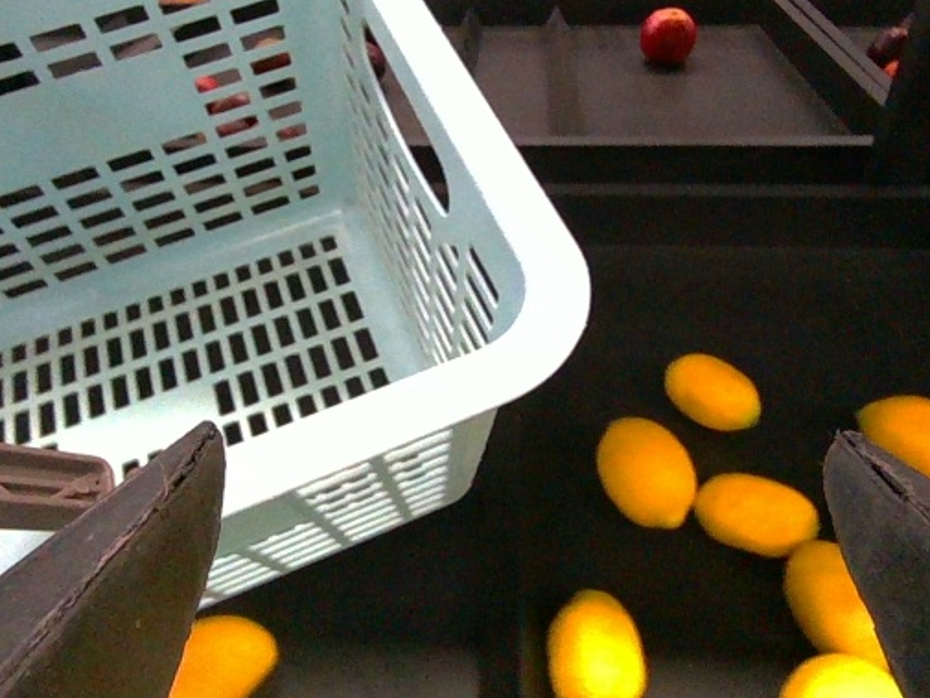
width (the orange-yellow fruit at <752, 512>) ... 50 millimeters
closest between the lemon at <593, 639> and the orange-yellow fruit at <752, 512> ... the lemon
